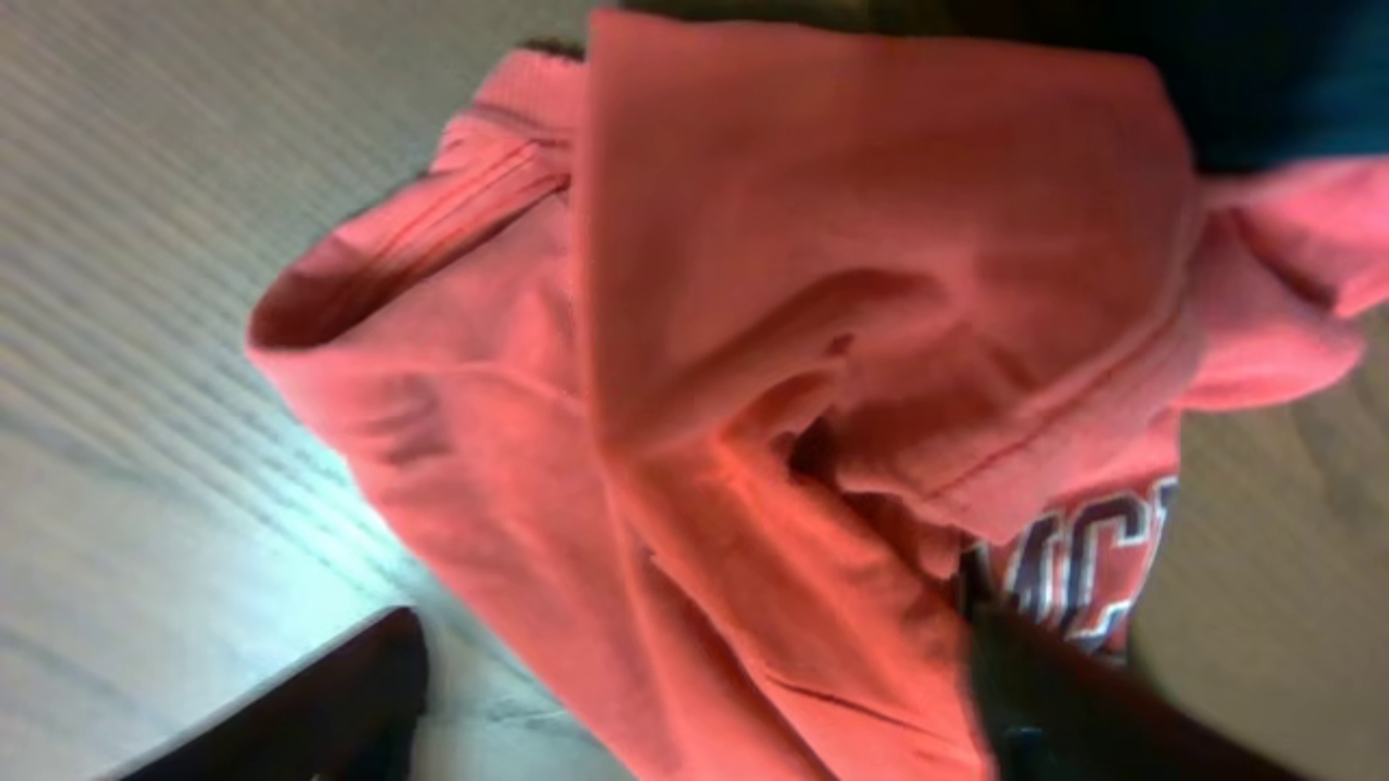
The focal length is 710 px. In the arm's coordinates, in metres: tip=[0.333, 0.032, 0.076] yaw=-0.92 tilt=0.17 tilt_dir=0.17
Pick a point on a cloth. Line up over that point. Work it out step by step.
Cloth: at (788, 313)
Where the gripper would land: (672, 461)
Gap right in the picture ≈ 0.023 m
Gap up in the picture ≈ 0.032 m
Picture right, in the arm's axes = (cos(yaw), sin(yaw)) = (cos(-0.92), sin(-0.92)) = (0.606, -0.796)
Picture up, in the arm's axes = (-sin(yaw), cos(yaw)) = (0.796, 0.606)
Move = gap right * picture right + gap up * picture up = 0.023 * (0.606, -0.796) + 0.032 * (0.796, 0.606) = (0.039, 0.001) m
New position = tip + move = (0.333, 0.032) + (0.039, 0.001) = (0.372, 0.033) m
Distance to move = sqrt(0.039^2 + 0.001^2) = 0.039 m
Already lined up (within 0.02 m)? 0.039 >= 0.02, so no
